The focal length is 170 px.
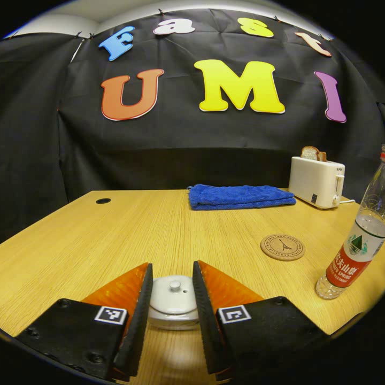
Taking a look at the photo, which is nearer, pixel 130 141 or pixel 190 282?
pixel 190 282

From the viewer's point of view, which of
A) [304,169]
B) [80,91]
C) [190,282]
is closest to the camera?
[190,282]

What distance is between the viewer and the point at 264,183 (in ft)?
2.077

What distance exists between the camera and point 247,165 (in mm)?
615

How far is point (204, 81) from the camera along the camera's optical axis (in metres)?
0.545

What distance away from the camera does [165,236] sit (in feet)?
1.051

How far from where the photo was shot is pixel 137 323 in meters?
0.058

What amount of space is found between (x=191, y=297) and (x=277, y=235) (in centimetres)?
26.1

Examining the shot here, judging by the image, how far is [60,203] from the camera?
0.653 meters

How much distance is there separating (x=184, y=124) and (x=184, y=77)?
25.1 cm

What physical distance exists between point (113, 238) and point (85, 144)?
0.596 metres

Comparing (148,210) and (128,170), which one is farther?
(128,170)

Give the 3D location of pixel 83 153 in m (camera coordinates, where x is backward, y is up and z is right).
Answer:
(-0.664, 0.215, -0.504)

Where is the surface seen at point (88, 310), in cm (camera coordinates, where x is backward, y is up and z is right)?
(-5.3, -6.7, -4.9)

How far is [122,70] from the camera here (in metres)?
0.561

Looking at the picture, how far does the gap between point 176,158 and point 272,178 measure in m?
0.386

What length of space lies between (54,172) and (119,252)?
26.99 inches

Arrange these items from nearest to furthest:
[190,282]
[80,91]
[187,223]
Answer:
[190,282] → [187,223] → [80,91]

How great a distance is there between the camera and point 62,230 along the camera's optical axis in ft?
1.003

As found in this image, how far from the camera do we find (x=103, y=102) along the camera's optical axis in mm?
600

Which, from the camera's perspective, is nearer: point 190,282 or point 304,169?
point 190,282

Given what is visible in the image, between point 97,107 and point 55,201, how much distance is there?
0.555 metres

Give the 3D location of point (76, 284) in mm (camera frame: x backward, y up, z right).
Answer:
(-162, -145, -156)
